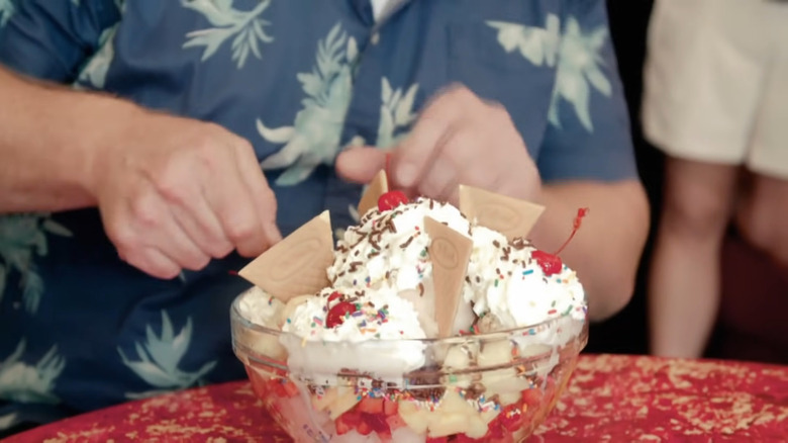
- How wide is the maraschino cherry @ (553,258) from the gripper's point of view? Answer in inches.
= 0.6
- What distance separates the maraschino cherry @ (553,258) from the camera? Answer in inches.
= 27.3
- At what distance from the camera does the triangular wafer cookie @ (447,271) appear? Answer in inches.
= 26.1
